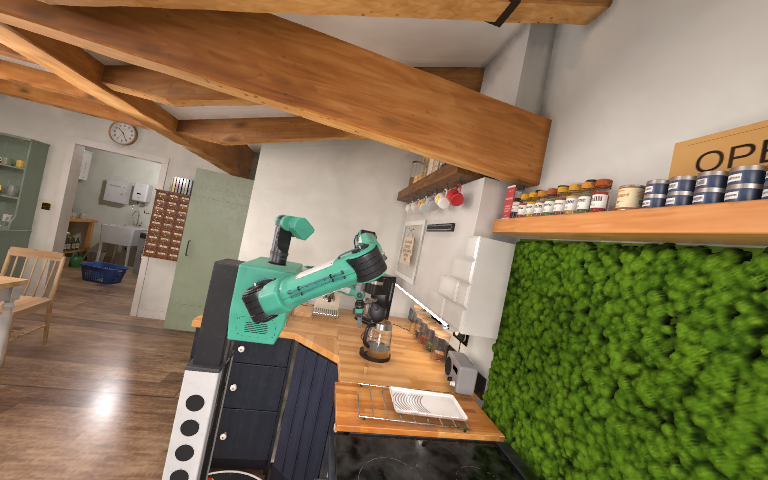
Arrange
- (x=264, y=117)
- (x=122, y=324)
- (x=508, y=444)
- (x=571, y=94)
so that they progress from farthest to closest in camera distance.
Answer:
1. (x=122, y=324)
2. (x=264, y=117)
3. (x=571, y=94)
4. (x=508, y=444)

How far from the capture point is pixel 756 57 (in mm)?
647

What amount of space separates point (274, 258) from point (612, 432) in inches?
48.33

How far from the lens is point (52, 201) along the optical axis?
3.421 meters

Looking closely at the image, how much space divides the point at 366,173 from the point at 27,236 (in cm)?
427.5

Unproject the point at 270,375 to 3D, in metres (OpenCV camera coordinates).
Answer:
(-0.703, 0.839, 1.720)

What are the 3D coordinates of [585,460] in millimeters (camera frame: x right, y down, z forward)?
(581, 636, 801)

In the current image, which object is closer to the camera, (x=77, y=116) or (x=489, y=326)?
(x=489, y=326)

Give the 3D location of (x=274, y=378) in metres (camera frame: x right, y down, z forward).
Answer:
(-0.680, 0.860, 1.725)

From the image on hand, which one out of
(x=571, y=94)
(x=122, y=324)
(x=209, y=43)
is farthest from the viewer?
(x=122, y=324)

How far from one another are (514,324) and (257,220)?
2.063m

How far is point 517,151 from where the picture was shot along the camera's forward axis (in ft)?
4.071

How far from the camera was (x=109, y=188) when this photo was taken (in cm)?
570.0

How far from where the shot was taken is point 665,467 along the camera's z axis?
63.4 centimetres

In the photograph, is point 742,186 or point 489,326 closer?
point 742,186

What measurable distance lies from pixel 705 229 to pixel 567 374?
0.575 m

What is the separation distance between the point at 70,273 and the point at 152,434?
4827 mm

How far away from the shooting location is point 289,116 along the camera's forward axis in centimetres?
216.9

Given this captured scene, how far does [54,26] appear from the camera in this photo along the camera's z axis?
35.68 inches

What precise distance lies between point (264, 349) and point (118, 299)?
12.911 feet

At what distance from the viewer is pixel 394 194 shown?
8.411 feet

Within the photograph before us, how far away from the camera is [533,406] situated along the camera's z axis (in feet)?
3.329

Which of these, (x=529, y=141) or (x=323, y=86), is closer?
(x=323, y=86)
